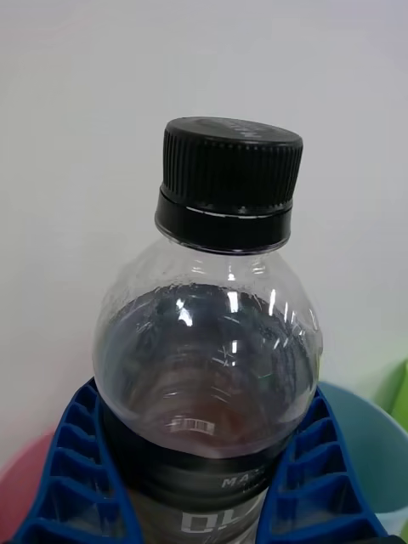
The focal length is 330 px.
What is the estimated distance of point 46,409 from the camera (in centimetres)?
31.2

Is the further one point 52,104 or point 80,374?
point 80,374

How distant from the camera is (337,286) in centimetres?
36.8

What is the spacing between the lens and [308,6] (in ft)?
0.886

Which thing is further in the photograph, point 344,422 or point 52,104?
point 344,422

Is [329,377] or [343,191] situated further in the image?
[329,377]

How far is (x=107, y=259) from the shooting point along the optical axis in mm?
284

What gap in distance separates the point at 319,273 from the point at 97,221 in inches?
9.00

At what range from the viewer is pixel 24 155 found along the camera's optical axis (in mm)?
244

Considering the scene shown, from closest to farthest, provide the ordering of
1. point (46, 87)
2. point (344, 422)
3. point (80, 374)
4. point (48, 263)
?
point (46, 87), point (48, 263), point (80, 374), point (344, 422)

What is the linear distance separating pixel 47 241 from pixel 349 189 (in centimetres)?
28.4

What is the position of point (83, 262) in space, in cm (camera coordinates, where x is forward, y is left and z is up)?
(27.9, 10.0, 1.0)

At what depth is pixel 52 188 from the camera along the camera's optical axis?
0.839ft

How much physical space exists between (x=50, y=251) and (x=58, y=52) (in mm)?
144

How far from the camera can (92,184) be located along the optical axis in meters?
0.263

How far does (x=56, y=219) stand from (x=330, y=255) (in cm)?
26.5

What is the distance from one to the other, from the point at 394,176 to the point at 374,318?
16.9 cm

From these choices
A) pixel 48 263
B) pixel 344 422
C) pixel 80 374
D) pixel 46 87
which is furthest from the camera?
pixel 344 422

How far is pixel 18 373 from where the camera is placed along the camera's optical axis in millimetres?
292

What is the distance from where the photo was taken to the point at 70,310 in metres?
0.288

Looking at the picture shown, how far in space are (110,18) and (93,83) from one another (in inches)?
1.77

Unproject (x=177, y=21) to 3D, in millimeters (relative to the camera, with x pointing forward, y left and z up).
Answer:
(247, 19, 188)

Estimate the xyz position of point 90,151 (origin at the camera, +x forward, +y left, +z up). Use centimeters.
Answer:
(25.6, 8.6, 9.4)
